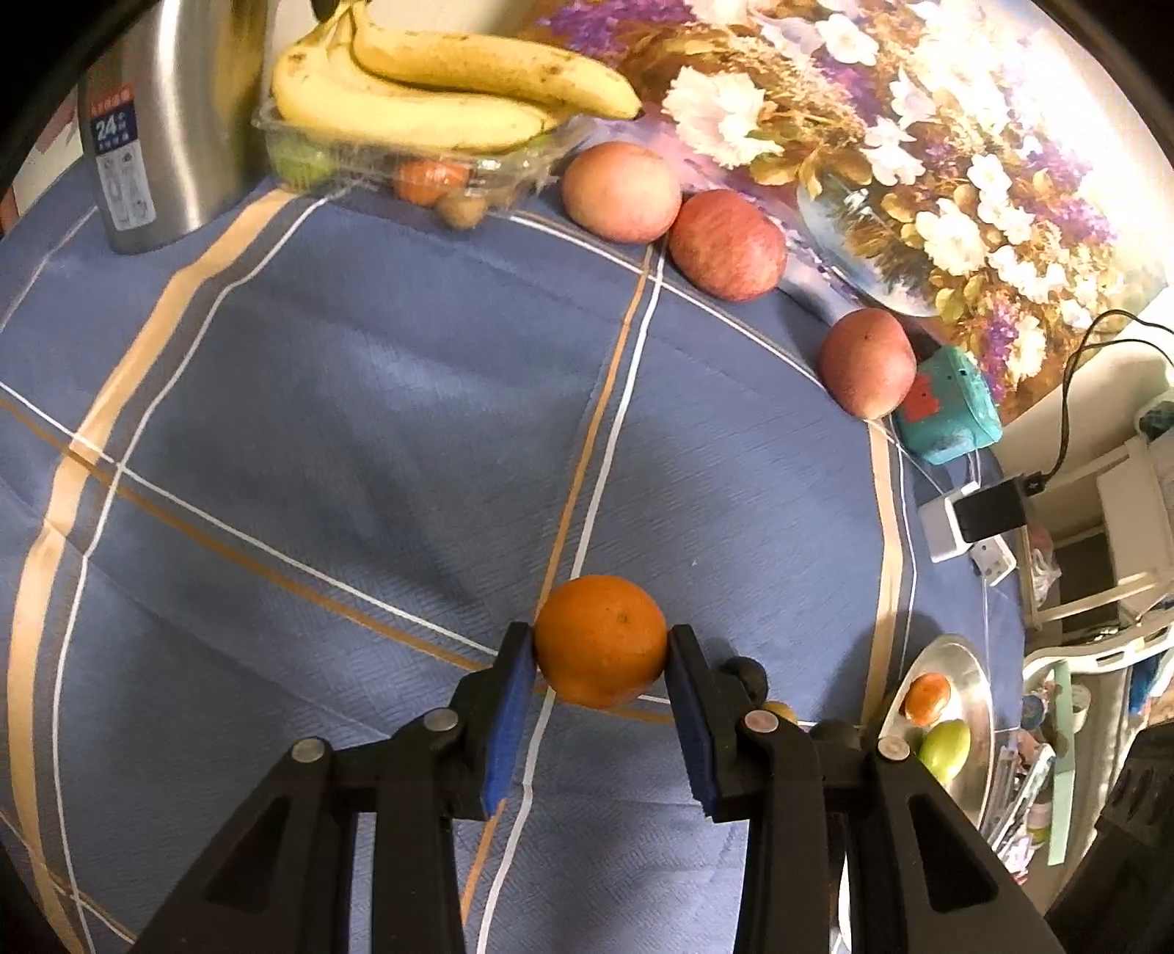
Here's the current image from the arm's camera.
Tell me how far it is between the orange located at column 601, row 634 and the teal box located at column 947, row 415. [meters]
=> Close to 0.351 m.
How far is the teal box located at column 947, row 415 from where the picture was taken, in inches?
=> 10.9 in from the camera.
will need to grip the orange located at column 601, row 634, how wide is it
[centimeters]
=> Something like 3.4 cm.
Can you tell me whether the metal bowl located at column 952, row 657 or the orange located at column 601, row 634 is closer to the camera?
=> The nearer one is the orange.
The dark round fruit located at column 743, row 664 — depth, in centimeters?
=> I'd estimate 17.5 cm.
